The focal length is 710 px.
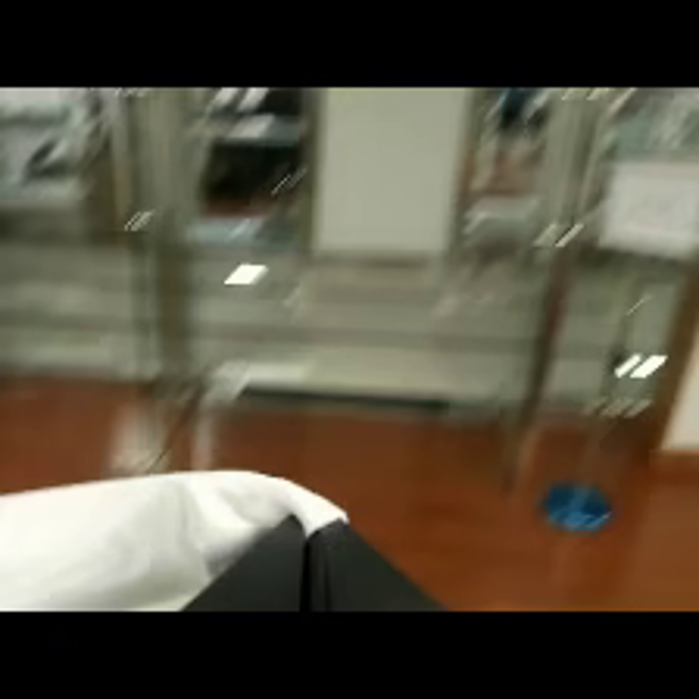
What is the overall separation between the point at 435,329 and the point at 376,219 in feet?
1.577

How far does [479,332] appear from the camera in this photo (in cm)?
261.0

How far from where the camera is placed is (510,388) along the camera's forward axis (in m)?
2.705

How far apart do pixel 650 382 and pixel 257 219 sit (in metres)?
1.533

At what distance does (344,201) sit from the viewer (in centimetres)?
238.1

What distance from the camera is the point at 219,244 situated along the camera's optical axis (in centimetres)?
255.9

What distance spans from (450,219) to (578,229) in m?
0.406

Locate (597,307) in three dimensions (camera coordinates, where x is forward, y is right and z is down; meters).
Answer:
(2.478, 1.018, -0.284)

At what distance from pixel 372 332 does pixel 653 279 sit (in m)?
0.966

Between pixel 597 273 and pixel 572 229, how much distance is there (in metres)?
0.200

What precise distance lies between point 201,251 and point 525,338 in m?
1.216

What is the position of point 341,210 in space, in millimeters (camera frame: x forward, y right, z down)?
(2400, 129, -601)

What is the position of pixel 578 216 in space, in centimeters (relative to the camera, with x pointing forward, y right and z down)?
(230.2, 88.5, -55.5)

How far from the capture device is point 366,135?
7.390 ft

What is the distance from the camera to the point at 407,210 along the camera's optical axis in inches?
93.47

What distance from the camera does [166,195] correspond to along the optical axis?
8.130 feet

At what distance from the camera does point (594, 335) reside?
2533 mm

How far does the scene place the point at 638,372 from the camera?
8.498ft
